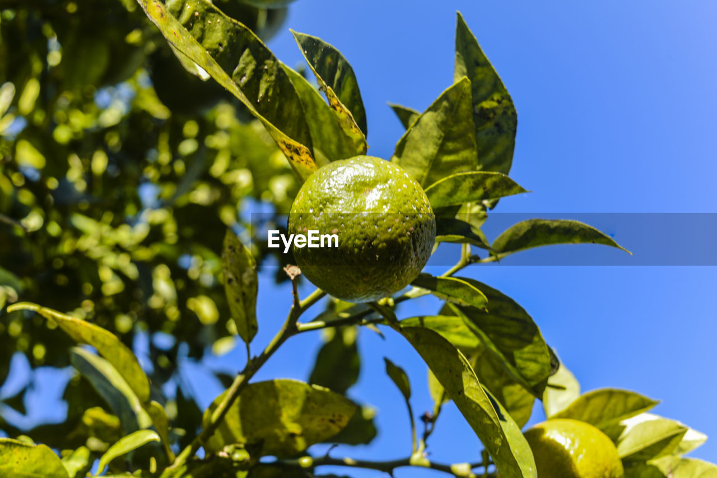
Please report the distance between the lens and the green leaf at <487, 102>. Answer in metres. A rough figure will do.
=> 0.39
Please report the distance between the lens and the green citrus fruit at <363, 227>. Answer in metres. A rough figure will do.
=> 0.31
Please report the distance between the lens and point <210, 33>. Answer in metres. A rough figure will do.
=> 0.31
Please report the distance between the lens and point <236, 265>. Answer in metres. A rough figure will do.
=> 0.40
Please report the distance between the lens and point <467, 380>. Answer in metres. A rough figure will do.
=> 0.31
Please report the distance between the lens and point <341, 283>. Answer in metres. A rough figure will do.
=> 0.31
